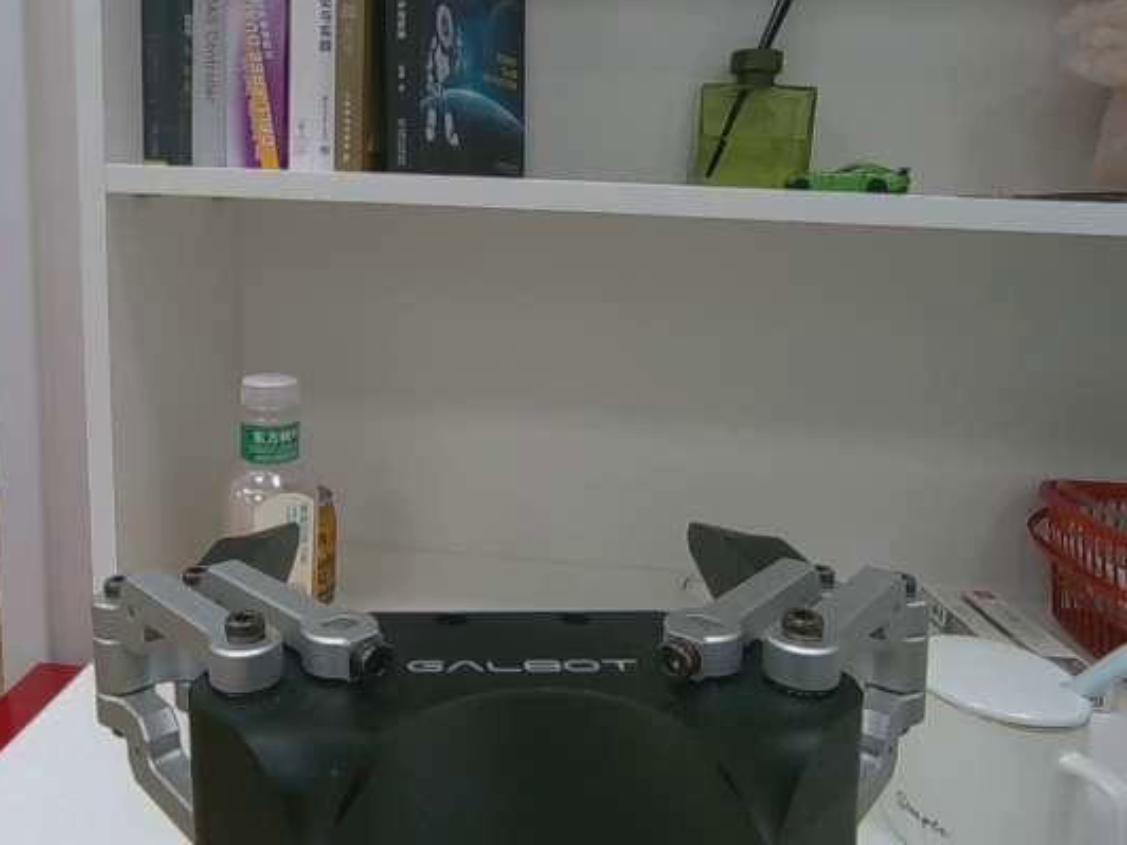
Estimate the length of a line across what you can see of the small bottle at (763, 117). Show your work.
Real size ≈ 8.7 cm
Edge pixels: (700, 114), (812, 121)
Size in pixels = √((812 - 700)² + (121 - 114)²) = 112 px
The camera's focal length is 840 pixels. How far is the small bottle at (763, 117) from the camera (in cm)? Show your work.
Depth = focal length · real size / size in pixels = 840 · 8.7 / 112 = 65.2 cm
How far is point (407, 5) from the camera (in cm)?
54.0
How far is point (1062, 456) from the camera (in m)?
0.721
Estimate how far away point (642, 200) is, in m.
0.425
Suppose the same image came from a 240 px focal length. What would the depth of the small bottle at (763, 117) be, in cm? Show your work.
Depth = focal length · real size / size in pixels = 240 · 8.7 / 112 = 18.6 cm
